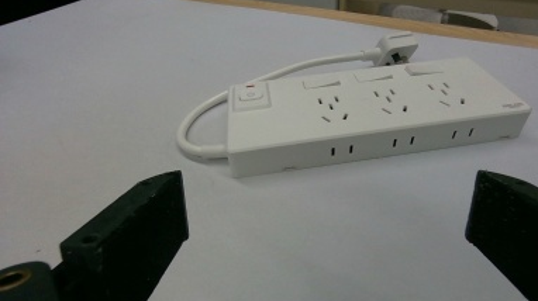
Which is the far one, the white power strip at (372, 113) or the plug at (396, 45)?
plug
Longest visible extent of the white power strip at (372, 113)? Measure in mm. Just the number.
211
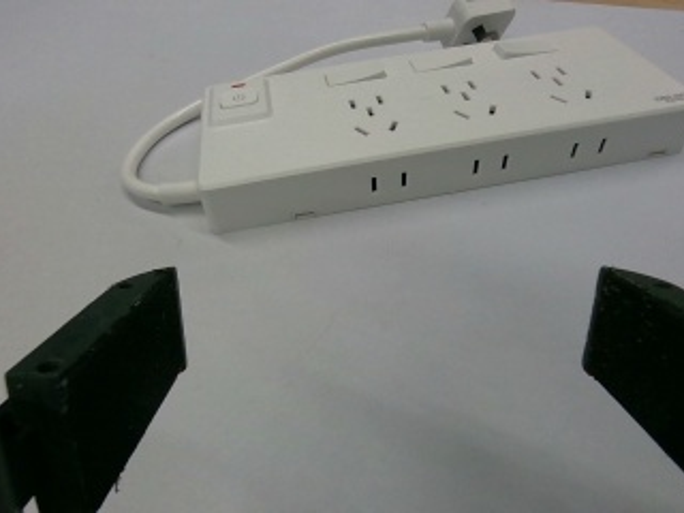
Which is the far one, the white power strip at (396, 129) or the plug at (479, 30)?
plug
